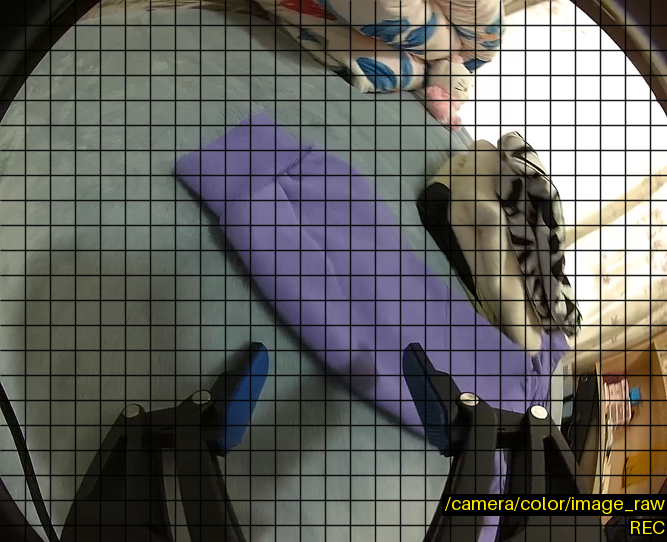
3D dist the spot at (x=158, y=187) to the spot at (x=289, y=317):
0.105 meters.
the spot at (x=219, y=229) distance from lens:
0.130 meters.
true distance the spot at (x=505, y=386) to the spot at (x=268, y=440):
0.305 meters.
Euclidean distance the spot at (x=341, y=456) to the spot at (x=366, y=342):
0.074 meters.
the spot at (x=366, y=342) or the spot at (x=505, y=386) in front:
The spot at (x=366, y=342).
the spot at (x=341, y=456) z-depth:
0.128 meters.
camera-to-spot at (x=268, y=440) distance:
0.109 meters.
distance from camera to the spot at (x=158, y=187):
0.113 meters.
